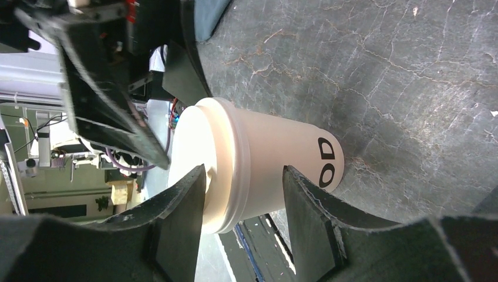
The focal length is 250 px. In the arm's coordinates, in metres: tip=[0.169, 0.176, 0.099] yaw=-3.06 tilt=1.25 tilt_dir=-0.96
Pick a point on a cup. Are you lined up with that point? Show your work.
Cup: at (264, 153)
Where the gripper would land if it went straight down: (321, 168)
Offset right in the image ≈ 0.006 m (as if seen from straight overhead; perspective puts the point's pixel left of the landing spot)
Offset up in the image ≈ 0.010 m
Image right, in the arm's axes = (cos(yaw), sin(yaw)) = (cos(-3.06), sin(-3.06)) = (-0.997, -0.082)
Image up, in the arm's axes = (-sin(yaw), cos(yaw)) = (0.082, -0.997)
Move = offset right × image right + offset up × image up = 0.006 × (-0.997, -0.082) + 0.010 × (0.082, -0.997) = (-0.005, -0.010) m
Target = tip + move = (0.169, 0.176) + (-0.005, -0.010) = (0.164, 0.166) m
Length of the move = √((-0.005)² + (-0.010)²) = 0.011 m
Lined up (within 0.02 m)? 0.011 < 0.02, so yes
